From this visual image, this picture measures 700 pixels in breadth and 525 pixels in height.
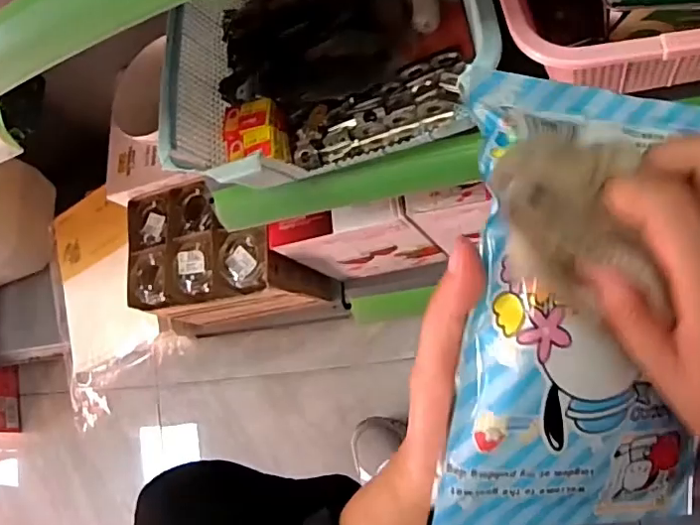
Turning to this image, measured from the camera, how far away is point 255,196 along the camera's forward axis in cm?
51.8

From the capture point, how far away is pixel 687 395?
21.8 centimetres

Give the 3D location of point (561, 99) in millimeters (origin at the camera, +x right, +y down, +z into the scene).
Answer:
(100, -80, 275)

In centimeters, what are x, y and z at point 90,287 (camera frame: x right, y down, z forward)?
(-42.5, 3.9, 93.3)

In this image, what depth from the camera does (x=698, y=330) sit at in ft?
0.666

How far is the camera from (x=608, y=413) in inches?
10.12

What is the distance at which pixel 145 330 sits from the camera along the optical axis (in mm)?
858

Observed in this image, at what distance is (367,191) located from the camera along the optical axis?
1.580 feet

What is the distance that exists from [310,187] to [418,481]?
26.8cm

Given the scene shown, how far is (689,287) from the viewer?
20.1 centimetres

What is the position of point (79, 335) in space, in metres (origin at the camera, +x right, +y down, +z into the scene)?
(-0.442, 0.115, 0.920)

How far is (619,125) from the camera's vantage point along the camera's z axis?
278 mm

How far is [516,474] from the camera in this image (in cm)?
25.8

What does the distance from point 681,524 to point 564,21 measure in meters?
0.719
